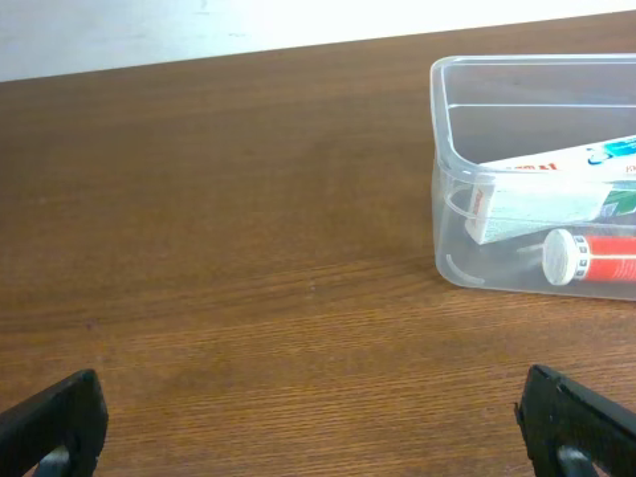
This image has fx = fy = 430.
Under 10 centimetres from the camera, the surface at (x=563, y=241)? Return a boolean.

False

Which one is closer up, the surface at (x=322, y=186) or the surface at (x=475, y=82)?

The surface at (x=475, y=82).

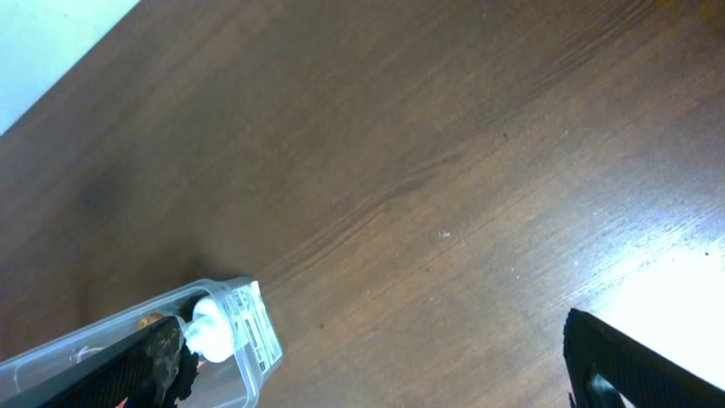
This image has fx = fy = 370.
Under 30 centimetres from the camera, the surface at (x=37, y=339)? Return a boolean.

False

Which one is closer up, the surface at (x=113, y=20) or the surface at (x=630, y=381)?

The surface at (x=630, y=381).

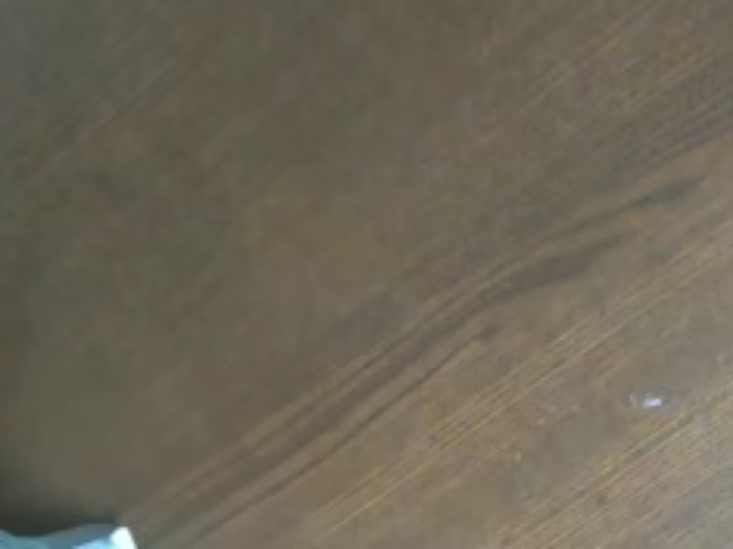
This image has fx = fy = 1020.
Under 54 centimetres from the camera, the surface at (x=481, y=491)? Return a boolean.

True

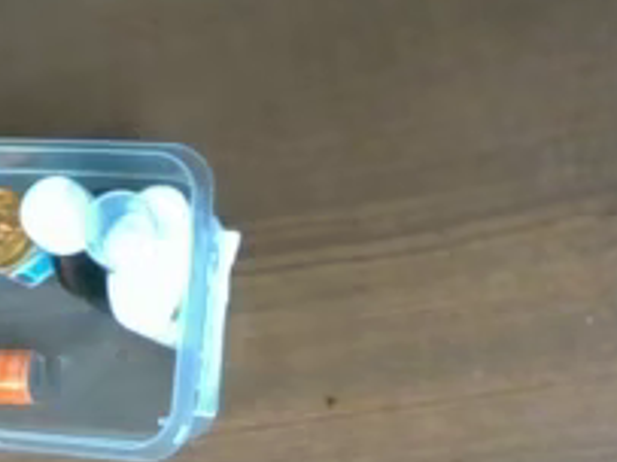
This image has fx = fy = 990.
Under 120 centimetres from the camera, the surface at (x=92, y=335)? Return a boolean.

True

